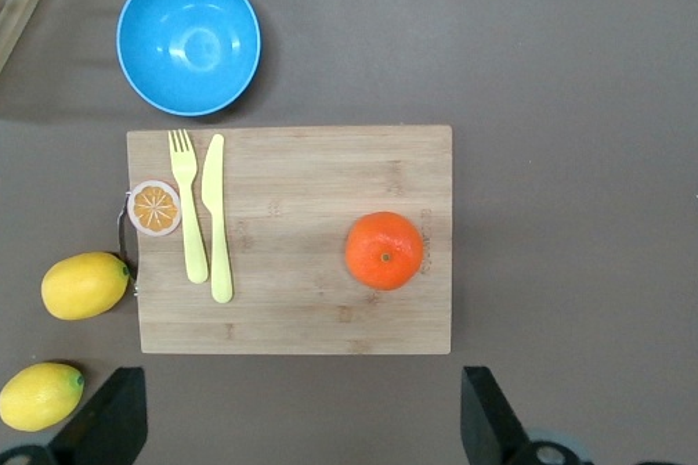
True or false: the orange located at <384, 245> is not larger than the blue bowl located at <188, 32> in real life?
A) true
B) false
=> A) true
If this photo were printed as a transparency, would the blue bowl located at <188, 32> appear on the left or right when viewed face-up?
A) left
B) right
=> A) left
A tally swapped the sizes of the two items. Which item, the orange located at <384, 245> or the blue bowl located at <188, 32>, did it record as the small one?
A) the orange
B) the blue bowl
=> B) the blue bowl
